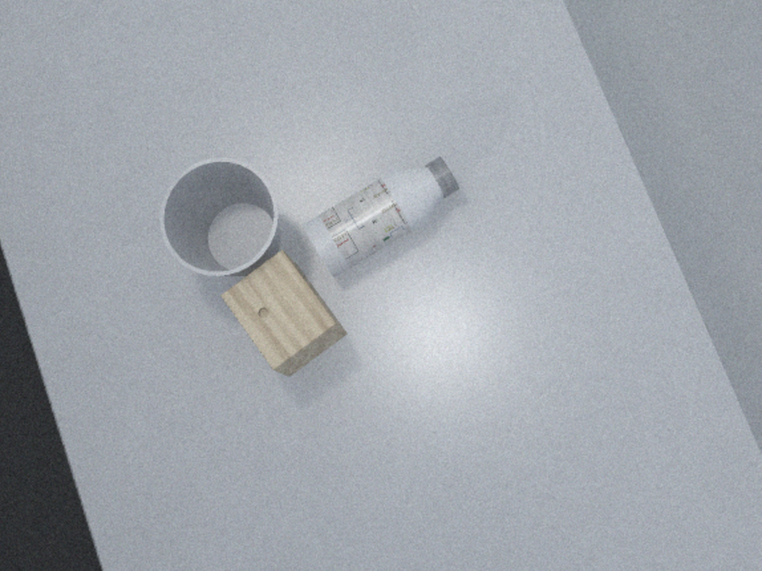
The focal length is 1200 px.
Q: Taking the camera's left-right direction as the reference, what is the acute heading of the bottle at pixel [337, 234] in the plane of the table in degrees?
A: 30°
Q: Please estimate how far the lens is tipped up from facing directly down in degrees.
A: 10°
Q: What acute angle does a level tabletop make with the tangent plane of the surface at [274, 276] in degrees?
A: 0°
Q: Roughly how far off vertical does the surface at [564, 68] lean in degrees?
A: 90°
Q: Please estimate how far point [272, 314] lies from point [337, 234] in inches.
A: 3 inches
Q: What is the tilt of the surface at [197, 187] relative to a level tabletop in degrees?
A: 81°
